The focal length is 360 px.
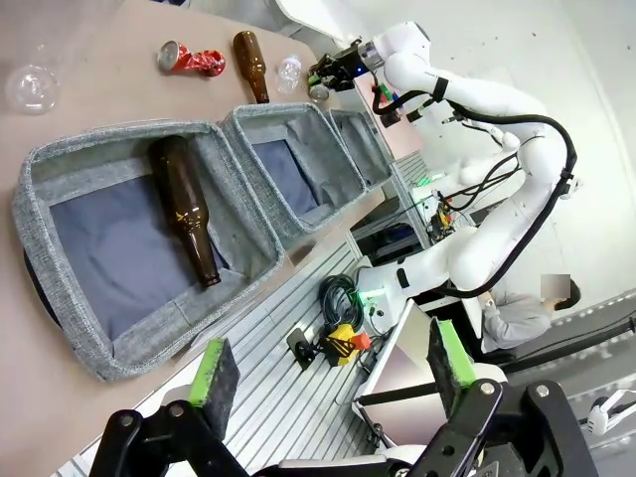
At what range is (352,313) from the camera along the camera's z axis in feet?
3.181

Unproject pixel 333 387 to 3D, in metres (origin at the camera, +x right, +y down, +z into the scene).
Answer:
(0.036, 0.343, 0.821)

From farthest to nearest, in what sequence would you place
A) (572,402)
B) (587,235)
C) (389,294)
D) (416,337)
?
(587,235), (572,402), (416,337), (389,294)

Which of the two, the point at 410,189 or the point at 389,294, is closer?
the point at 389,294

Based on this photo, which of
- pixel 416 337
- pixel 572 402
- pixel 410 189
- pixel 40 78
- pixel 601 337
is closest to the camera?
pixel 40 78

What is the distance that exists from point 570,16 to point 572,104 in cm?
89.5

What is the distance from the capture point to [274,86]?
0.807 metres

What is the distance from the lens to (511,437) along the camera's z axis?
0.292 feet

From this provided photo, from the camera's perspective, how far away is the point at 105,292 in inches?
13.06

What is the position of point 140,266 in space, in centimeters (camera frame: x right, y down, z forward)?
(-20.3, 2.6, 37.8)

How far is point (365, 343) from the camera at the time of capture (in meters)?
0.820

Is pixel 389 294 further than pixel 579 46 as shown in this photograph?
No

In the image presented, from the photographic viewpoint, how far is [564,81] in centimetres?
259.3

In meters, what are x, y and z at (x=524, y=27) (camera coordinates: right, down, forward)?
(1.945, -2.051, 2.572)

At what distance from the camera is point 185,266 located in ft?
1.424

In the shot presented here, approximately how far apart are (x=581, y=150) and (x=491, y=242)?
2.994 meters

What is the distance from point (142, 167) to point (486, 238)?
2.543ft

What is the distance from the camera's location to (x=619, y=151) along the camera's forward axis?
253.3 cm

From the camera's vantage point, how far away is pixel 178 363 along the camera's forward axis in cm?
38.0

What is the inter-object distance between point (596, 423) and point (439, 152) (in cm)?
293.5

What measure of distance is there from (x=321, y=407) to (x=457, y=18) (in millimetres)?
3559

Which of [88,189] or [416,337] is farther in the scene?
[416,337]

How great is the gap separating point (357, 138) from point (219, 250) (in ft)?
2.239
